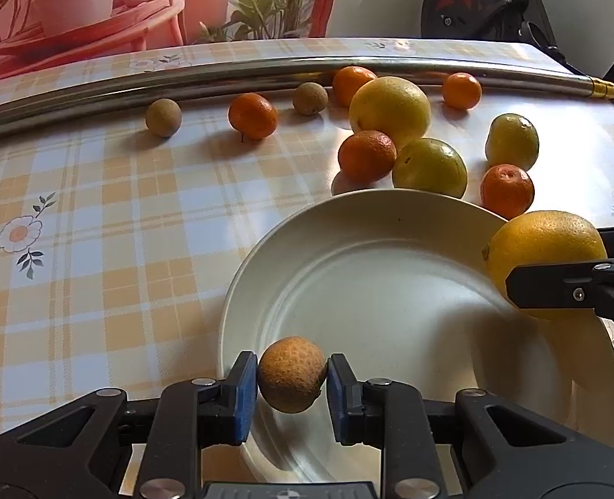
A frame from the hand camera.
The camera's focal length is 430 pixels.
> What depth would a depth sensor at the camera report for the surface at (183, 375)?
About 182 mm from the camera.
> Point to a long metal tube, then give the depth in millimetres.
(182, 93), 323 mm
> Of the surface at (190, 94) and the surface at (186, 476), which lies nearer to the camera?
It's the surface at (186, 476).
> Which lies at the greater depth: the surface at (495, 260) or the small brown rough-skinned fruit at (291, 375)?
The surface at (495, 260) is farther.
> Can the camera see the cream plate right now? (yes/no)
Yes.
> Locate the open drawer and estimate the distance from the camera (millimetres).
I can't see the open drawer here.
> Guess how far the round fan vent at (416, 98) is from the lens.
I don't see any round fan vent in this image.
